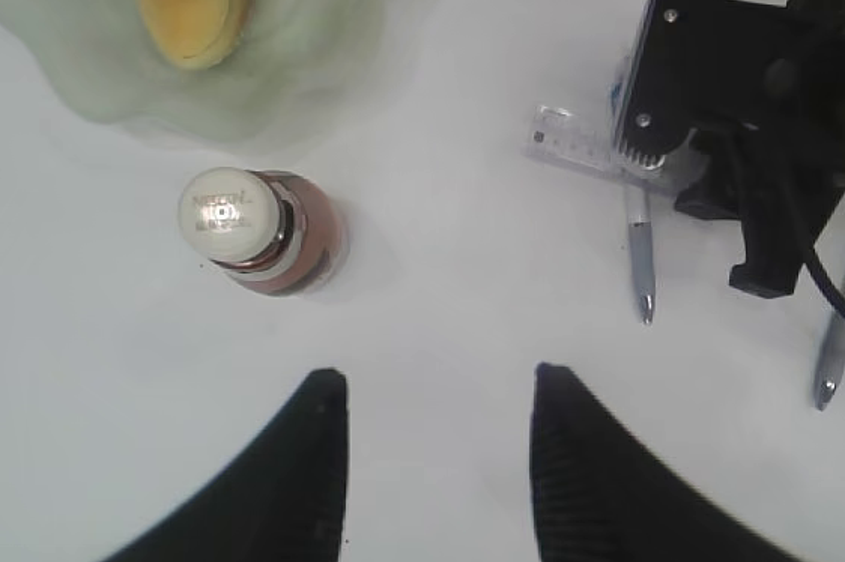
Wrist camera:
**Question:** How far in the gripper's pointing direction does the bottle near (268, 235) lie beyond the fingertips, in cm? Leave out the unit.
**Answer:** 13.7

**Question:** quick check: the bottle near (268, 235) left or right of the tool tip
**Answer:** left

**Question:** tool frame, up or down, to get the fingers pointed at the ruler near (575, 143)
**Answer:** down

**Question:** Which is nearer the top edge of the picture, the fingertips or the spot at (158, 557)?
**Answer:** the fingertips

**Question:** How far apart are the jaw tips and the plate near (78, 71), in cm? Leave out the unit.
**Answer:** 32.8

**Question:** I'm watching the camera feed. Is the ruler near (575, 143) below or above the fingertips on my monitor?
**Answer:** above

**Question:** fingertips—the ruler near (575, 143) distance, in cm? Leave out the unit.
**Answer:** 31.8

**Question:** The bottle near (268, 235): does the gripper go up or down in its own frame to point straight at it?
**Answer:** down

